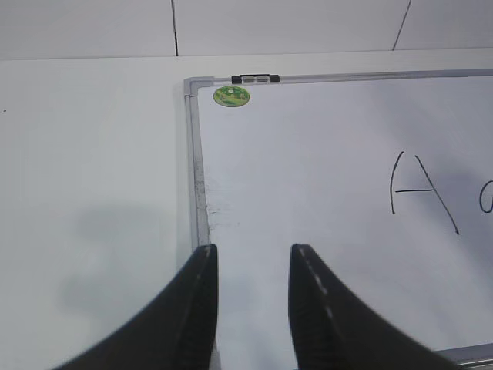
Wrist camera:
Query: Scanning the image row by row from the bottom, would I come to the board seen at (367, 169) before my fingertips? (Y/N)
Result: N
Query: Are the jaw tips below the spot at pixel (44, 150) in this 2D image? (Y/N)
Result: Y
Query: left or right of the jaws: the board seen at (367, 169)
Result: Right
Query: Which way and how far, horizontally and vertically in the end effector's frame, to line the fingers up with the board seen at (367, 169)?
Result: Right by 14.5 cm; down by 9.1 cm
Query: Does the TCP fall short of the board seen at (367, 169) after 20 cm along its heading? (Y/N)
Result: Y
